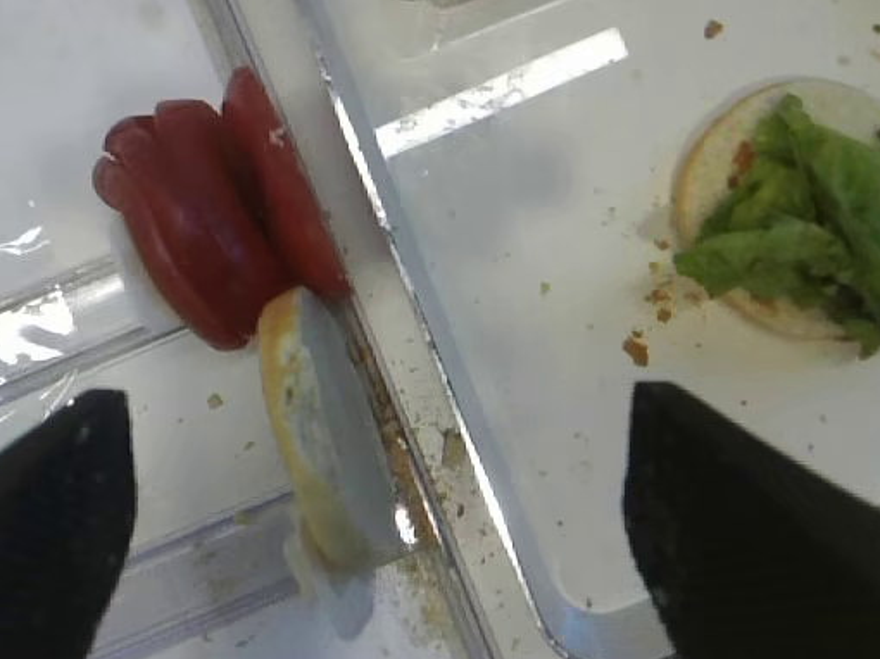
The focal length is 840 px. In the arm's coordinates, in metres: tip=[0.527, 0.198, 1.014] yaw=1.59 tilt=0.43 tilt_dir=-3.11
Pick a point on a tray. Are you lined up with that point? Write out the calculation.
Tray: pixel (523, 118)
Spot straight below the gripper: (375, 355)
Offset right in the picture ≈ 0.054 m
Offset up in the picture ≈ 0.086 m
Picture right, in the arm's axes = (cos(yaw), sin(yaw)) = (cos(1.59), sin(1.59)) = (-0.019, 1.000)
Picture up, in the arm's axes = (-sin(yaw), cos(yaw)) = (-1.000, -0.019)
Move = offset right × picture right + offset up × picture up = 0.054 × (-0.019, 1.000) + 0.086 × (-1.000, -0.019) = (-0.087, 0.052) m
New position = tip + move = (0.527, 0.198) + (-0.087, 0.052) = (0.440, 0.250) m
Distance to move = √((-0.087)² + 0.052²) = 0.101 m
Lined up (within 0.02 m)? 0.101 ≥ 0.02, so no
